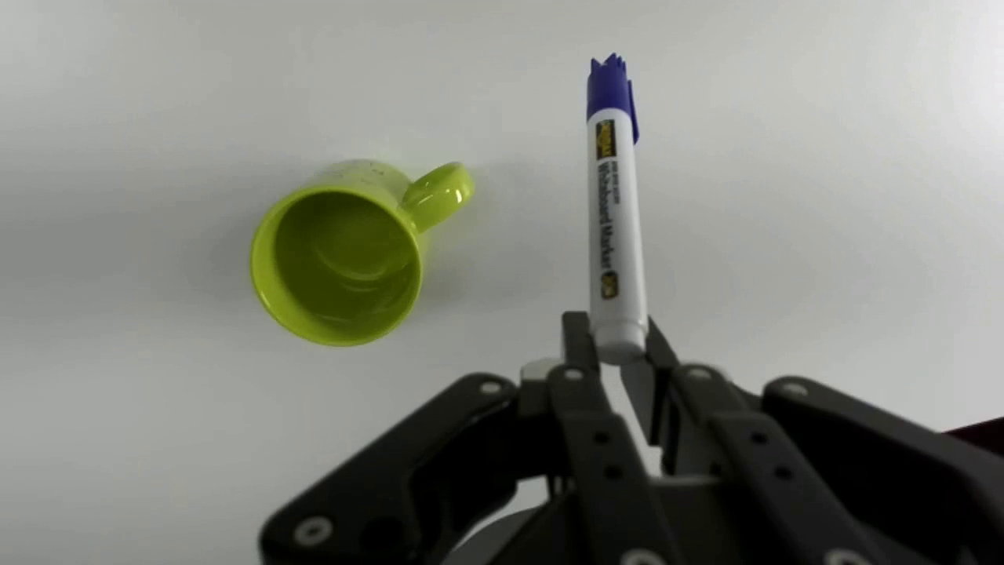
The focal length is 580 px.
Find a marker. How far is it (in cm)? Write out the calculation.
Pixel: (615, 227)
Edges: (588, 211), (639, 208)
Span in the image = √((639 - 588)² + (211 - 208)²) = 51 px
True span ≈ 1.5 cm
Distance from the camera = focal length × true span / span in the image = 580 × 1.5 / 51 = 17.1 cm
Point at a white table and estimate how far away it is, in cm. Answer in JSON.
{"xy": [823, 235], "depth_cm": 40.3}
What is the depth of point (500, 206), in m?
0.38
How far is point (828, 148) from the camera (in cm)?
38.1
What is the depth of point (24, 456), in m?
0.42
